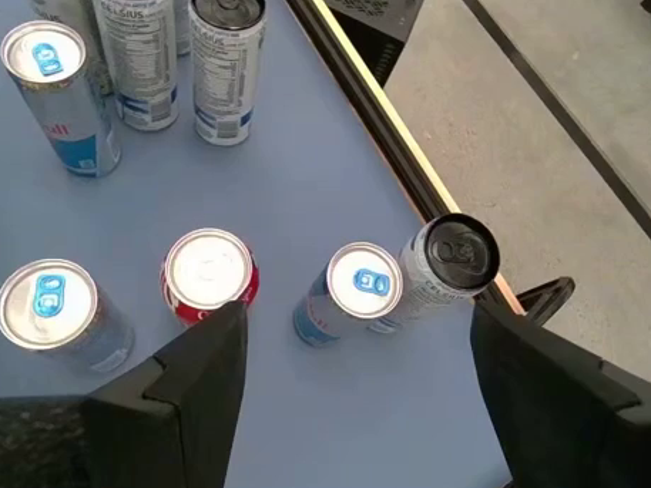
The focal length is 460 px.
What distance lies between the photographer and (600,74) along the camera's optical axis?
1.871 meters

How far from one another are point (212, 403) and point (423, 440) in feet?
1.232

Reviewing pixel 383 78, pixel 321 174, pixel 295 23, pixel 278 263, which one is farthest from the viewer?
pixel 383 78

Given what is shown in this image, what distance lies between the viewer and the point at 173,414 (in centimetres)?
6.1

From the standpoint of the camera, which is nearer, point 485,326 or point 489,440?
point 485,326

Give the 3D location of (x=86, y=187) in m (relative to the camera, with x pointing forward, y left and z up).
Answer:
(0.420, 0.219, 0.052)

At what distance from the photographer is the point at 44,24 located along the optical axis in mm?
313

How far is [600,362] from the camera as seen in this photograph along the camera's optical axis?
0.246 ft

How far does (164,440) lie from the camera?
5.9 centimetres

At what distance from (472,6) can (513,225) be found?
993 millimetres

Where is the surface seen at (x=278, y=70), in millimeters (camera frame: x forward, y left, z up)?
(514, 53, 194)

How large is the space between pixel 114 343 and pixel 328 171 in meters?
0.264

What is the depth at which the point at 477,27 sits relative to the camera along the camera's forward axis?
1.830 metres

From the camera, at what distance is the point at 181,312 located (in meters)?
0.295

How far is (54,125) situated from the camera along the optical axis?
346 millimetres

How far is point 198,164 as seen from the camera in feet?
1.484

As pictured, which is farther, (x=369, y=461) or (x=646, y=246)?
(x=646, y=246)

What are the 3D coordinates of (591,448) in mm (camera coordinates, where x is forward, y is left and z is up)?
(66, -38, -29)

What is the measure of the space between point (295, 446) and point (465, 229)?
0.225 metres

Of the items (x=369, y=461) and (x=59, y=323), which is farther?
(x=369, y=461)

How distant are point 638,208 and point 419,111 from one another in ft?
2.813

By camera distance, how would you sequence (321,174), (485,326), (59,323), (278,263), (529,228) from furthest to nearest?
(529,228), (321,174), (278,263), (59,323), (485,326)

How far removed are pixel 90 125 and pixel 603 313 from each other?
1.523 meters
